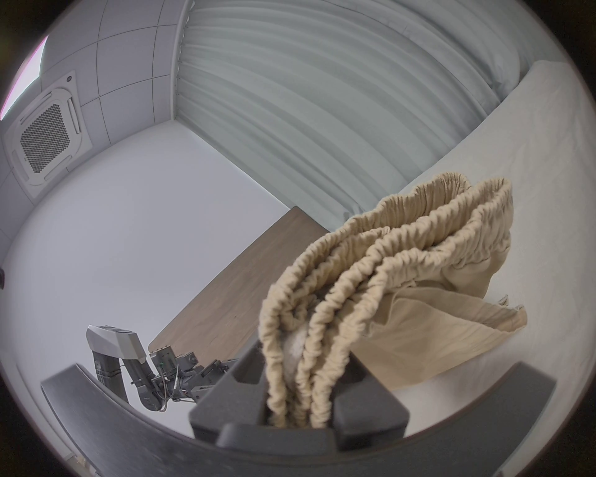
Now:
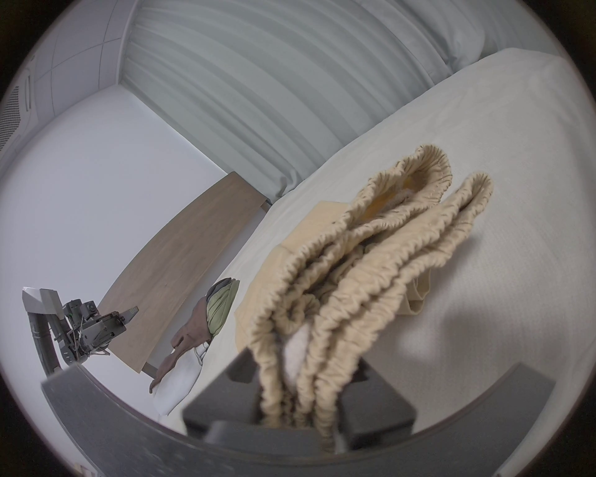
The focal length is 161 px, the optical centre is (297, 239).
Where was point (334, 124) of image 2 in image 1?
[398, 161]
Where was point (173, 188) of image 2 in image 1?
[240, 222]
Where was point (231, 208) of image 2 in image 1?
[296, 242]
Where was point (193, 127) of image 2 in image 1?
[256, 164]
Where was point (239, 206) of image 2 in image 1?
[303, 240]
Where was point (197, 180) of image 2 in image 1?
[262, 215]
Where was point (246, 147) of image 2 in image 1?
[310, 184]
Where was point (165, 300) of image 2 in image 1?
[234, 331]
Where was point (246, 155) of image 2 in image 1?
[309, 192]
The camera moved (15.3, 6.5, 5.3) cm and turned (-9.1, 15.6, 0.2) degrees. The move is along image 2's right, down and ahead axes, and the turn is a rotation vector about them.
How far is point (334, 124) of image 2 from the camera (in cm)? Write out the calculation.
In image 1: (398, 161)
Lens distortion: too large to triangulate
Estimated depth ≈ 79.2 cm
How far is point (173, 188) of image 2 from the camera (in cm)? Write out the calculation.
In image 1: (240, 222)
Lens distortion: too large to triangulate
Estimated depth ≈ 97.2 cm
